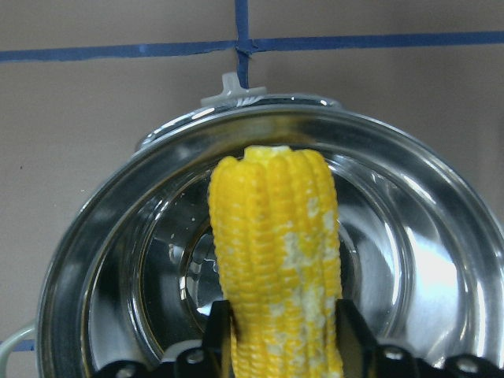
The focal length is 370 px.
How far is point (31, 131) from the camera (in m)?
0.29
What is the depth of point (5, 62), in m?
0.28
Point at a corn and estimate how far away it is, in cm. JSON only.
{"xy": [272, 198], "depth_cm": 14.2}
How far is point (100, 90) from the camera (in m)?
0.29
